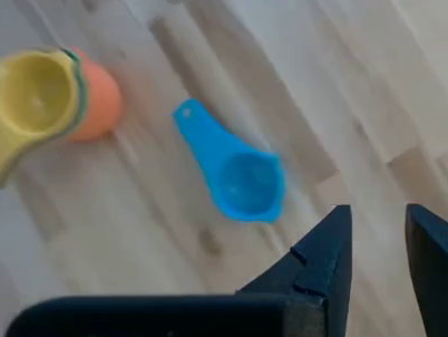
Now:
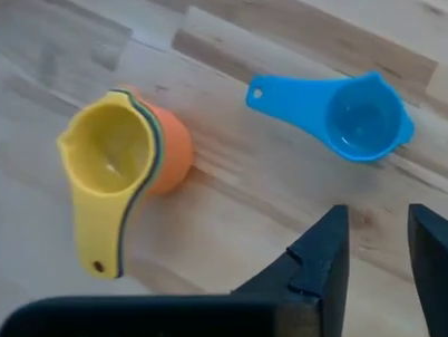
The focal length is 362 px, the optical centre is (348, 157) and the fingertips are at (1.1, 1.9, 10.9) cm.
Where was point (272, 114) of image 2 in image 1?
[186, 138]
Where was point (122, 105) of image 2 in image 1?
[63, 67]
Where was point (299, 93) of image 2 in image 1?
[213, 136]
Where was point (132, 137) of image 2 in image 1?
[63, 95]
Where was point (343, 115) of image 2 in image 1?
[238, 172]
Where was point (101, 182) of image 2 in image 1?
[23, 114]
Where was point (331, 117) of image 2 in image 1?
[226, 170]
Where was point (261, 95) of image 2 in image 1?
[188, 116]
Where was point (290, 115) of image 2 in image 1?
[197, 148]
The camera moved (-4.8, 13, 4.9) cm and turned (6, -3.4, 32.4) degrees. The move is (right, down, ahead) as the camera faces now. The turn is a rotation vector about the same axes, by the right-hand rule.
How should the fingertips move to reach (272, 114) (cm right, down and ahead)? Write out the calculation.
In image 1: (186, 138)
Lens distortion: small
Without the rotation = (186, 138) rotated by (-6, 3.4, -32.4) degrees = (233, 257)
Shift in y = 257 − 114 = 143 px
Pixels from centre = 257 − 157 = 100 px
Depth = (focal length × move down − pixels from centre × move ahead) / shift = (362 × 13 − 100 × 4.9) / 143 = (4706 − 490) / 143 = 4216 / 143 = 29.5 cm
Right of the camera = (x − centre x) × depth / focal length = (272 − 348) × 29.5 / 362 = -6.2 cm
Down from the camera = (y − centre y) × depth / focal length = (114 − 157) × 29.5 / 362 = -3.5 cm
From the fingertips = (right, down, depth) − fingertips = (-6.2, -3.5, 29.5) − (1.1, 1.9, 10.9) = (-7.3, -5.4, 18.6) cm
Between the fingers? no
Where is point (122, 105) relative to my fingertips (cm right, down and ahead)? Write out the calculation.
In image 1: (63, 67)
Lens distortion: small
Without the rotation = (63, 67) rotated by (-6, 3.4, -32.4) degrees = (101, 260)
Shift in y = 260 − 105 = 155 px
Pixels from centre = 260 − 157 = 103 px
Depth = (focal length × move down − pixels from centre × move ahead) / shift = (362 × 13 − 103 × 4.9) / 155 = (4706 − 504.7) / 155 = 4201.3 / 155 = 27.1 cm
Right of the camera ≈ -17.2 cm
Down from the camera ≈ -3.9 cm
From the fingertips = (right, down, depth) − fingertips = (-17.2, -3.9, 27.1) − (1.1, 1.9, 10.9) = (-18.3, -5.8, 16.2) cm
Between the fingers? no
